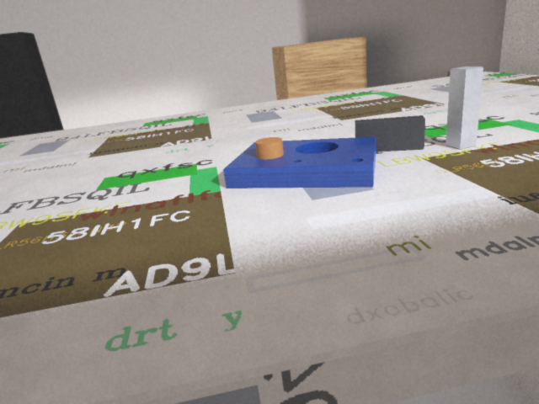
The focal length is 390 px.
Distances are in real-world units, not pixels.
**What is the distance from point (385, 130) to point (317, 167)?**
Approx. 9.6 cm.

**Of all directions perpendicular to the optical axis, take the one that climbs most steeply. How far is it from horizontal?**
Approx. 68 degrees.

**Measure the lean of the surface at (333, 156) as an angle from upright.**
Approx. 90 degrees.

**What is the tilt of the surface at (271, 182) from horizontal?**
Approx. 90 degrees.

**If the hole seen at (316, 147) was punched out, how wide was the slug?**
Approx. 3.5 cm.

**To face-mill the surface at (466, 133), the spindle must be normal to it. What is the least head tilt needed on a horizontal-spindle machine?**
Approx. 0 degrees.

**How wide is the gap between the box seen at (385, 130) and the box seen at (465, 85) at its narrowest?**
Approx. 1.8 cm.

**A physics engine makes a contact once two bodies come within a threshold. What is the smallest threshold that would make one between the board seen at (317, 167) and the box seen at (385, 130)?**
Approx. 0.6 cm.

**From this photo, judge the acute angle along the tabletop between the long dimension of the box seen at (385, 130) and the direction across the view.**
Approx. 11 degrees.

